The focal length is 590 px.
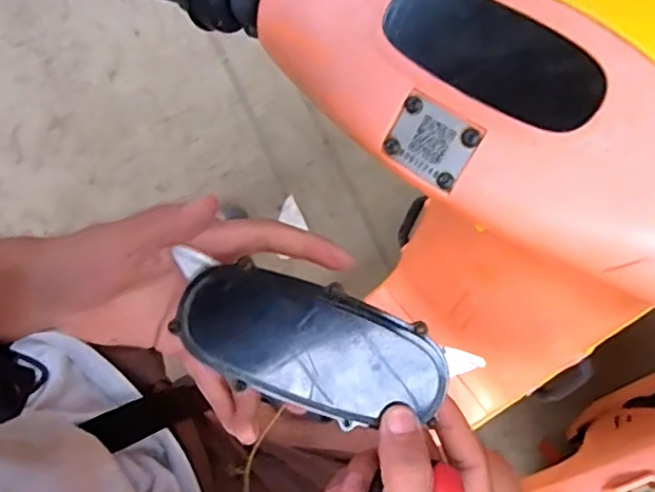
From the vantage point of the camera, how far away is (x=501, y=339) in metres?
0.87

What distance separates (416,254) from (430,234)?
5.5 centimetres

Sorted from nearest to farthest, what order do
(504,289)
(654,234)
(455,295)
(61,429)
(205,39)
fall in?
(654,234)
(61,429)
(504,289)
(455,295)
(205,39)

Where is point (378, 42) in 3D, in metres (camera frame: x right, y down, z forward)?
(0.027, -0.109, 0.321)

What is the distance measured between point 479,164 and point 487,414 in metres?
0.75

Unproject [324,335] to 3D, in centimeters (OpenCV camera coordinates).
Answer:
(-0.2, 4.1, 27.5)

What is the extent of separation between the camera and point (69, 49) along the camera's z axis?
1372 mm

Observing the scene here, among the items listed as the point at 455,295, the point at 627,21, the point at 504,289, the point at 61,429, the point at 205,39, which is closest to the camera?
the point at 627,21

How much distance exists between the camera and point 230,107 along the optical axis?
1.39 meters

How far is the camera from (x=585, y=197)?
0.27 meters

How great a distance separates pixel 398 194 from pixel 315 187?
7.44 inches

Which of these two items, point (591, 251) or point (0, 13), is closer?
point (591, 251)

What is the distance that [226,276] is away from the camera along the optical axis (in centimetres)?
27.6

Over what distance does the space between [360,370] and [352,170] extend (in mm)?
1054

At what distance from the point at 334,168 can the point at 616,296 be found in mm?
761

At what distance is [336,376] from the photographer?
0.28 metres

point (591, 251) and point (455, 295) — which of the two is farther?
point (455, 295)

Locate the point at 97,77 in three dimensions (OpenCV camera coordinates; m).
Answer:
(-0.531, -0.388, 1.357)

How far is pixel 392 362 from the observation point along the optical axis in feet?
0.92

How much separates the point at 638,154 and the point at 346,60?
0.16m

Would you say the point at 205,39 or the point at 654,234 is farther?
the point at 205,39

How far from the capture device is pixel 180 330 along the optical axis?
10.73 inches

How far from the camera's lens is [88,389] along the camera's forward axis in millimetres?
492
